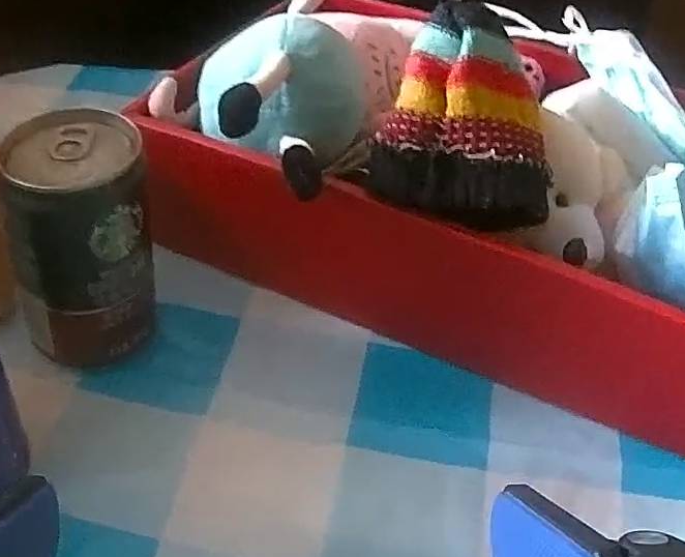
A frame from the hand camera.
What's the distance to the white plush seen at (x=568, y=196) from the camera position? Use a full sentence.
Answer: The white plush seen at (x=568, y=196) is at a depth of 0.300 metres.
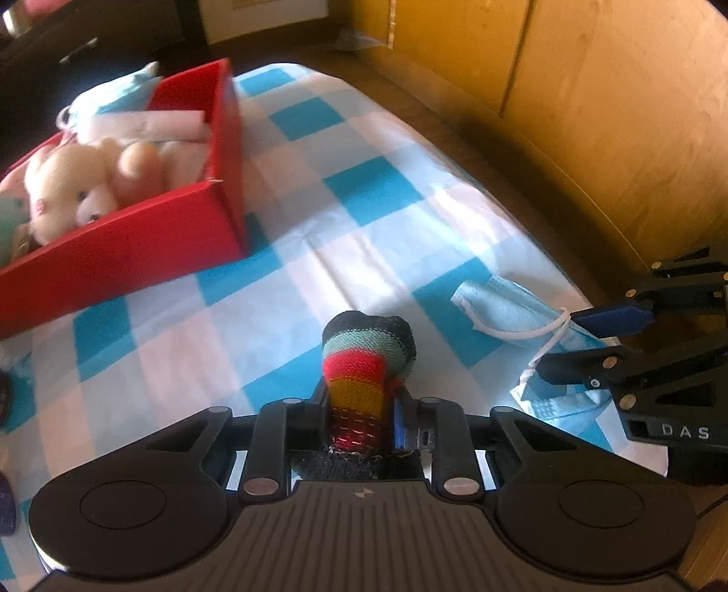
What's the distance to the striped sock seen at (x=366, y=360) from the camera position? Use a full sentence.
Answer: The striped sock seen at (x=366, y=360) is at a depth of 0.127 metres.
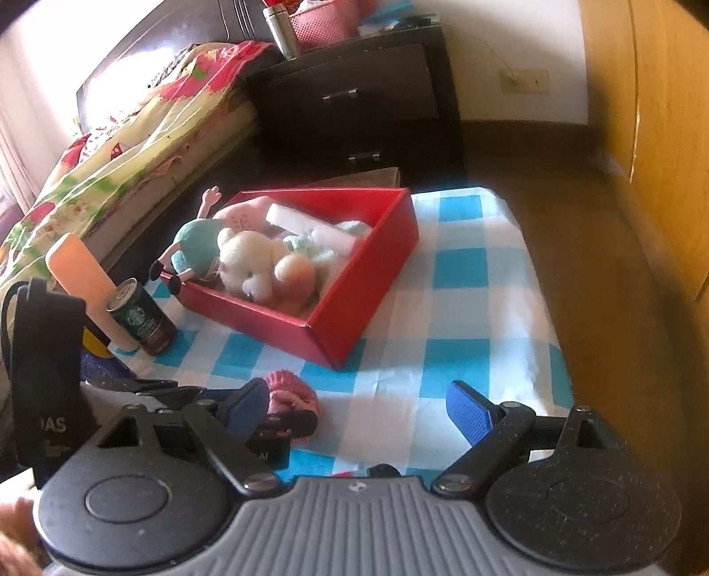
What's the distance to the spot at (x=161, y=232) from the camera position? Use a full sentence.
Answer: The spot at (x=161, y=232) is at a depth of 0.597 metres.
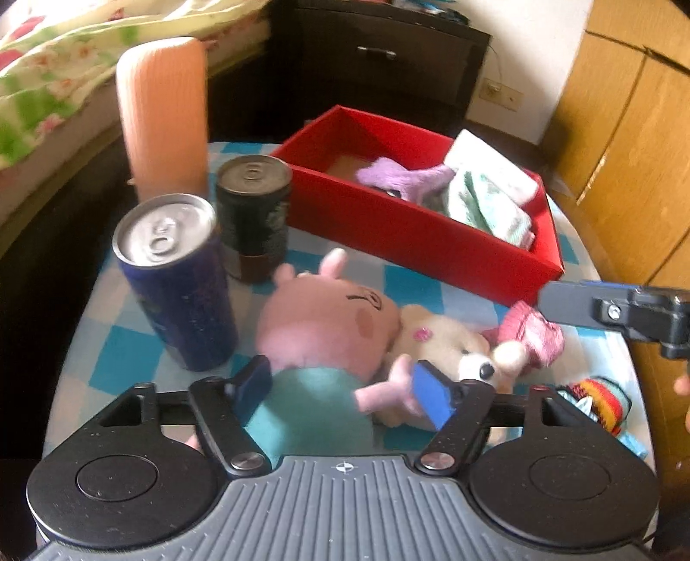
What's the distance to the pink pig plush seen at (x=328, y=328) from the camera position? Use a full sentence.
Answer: The pink pig plush seen at (x=328, y=328) is at a depth of 0.162 metres.
